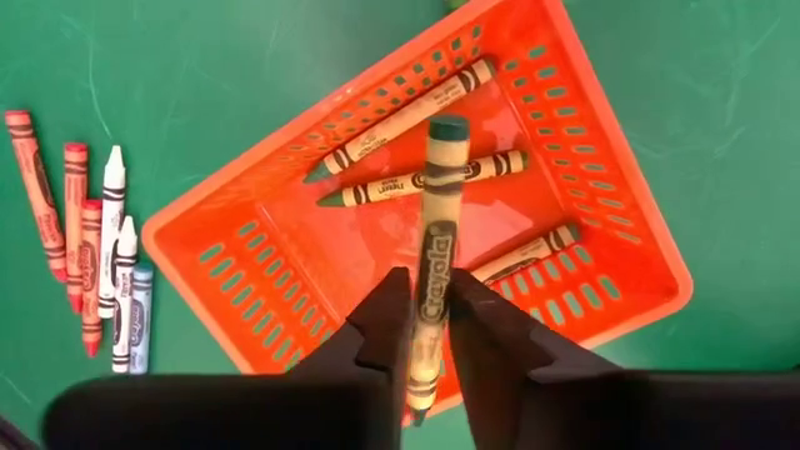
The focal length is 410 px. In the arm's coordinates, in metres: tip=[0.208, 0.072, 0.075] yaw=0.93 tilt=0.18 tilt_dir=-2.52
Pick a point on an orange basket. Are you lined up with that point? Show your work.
Orange basket: pixel (625, 250)
Where the gripper would land: (437, 291)
Error right in the image ≈ 0.063 m
Error up in the image ≈ -0.003 m
Image right, in the arm's axes = (cos(yaw), sin(yaw)) = (cos(0.93), sin(0.93)) = (0.598, 0.802)
Image up, in the arm's axes = (-sin(yaw), cos(yaw)) = (-0.802, 0.598)
Move = error right · image right + error up · image up = 0.063 · (0.598, 0.802) + (-0.003) · (-0.802, 0.598) = (0.040, 0.049) m
New position = tip + move = (0.208, 0.072) + (0.040, 0.049) = (0.248, 0.121) m
Distance to move = √(0.040² + 0.049²) = 0.063 m
Lined up (within 0.02 m)? 0.063 ≥ 0.02, so no
